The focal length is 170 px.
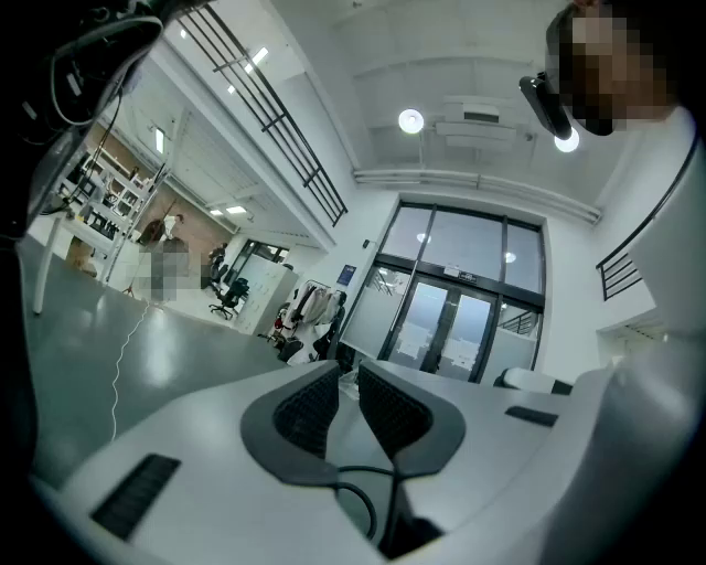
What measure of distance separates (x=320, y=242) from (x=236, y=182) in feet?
7.358

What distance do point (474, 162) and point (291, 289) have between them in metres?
5.462

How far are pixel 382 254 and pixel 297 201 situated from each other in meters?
2.084

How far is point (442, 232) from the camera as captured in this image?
11.239 feet

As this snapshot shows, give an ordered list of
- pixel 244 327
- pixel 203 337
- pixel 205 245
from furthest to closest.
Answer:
pixel 205 245
pixel 244 327
pixel 203 337

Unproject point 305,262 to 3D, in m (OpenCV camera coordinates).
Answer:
(-1.209, -0.465, 4.162)

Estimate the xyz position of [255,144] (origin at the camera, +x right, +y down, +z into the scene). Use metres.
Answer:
(-1.428, -2.012, 1.846)

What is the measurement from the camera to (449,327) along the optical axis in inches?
106.53

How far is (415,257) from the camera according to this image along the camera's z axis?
135.01 inches

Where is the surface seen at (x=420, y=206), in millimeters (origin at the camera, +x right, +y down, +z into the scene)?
(1759, -1889, 3918)

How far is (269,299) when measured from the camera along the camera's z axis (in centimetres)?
348.2

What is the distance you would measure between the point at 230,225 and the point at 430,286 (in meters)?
7.600

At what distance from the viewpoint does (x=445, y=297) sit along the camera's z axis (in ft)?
9.556

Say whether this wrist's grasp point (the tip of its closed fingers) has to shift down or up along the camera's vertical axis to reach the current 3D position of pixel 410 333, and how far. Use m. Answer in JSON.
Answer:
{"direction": "down", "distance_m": 0.937}

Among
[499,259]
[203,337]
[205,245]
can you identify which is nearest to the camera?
[203,337]

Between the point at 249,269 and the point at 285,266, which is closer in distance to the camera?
the point at 285,266

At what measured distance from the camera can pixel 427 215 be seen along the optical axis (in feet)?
12.277

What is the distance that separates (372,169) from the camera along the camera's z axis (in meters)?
4.361

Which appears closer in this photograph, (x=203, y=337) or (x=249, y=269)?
(x=203, y=337)

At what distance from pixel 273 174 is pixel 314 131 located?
156.5 centimetres

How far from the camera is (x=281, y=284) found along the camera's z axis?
3638mm

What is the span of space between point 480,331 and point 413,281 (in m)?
1.576

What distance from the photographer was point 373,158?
166.09 inches

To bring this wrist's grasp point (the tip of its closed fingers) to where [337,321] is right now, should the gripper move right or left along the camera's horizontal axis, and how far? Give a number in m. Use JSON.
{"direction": "left", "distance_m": 0.285}

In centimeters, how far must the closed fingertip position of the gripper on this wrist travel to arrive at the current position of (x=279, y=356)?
297.1

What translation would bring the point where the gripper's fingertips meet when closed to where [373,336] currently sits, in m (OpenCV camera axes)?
(0.402, 1.037, 3.039)

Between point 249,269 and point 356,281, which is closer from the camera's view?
point 356,281
